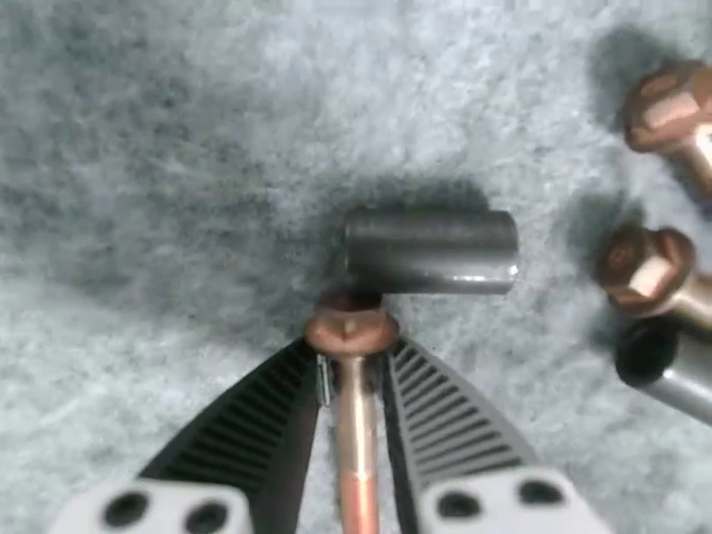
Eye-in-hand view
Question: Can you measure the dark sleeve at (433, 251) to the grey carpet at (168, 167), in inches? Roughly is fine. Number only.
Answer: 2

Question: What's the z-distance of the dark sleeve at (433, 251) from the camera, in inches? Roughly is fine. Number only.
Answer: 4

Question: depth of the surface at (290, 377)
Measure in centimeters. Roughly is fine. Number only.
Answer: 11

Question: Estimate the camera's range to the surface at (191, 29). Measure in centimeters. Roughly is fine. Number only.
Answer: 9

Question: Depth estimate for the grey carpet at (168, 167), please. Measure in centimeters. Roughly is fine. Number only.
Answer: 10

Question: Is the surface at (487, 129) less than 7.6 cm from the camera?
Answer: no

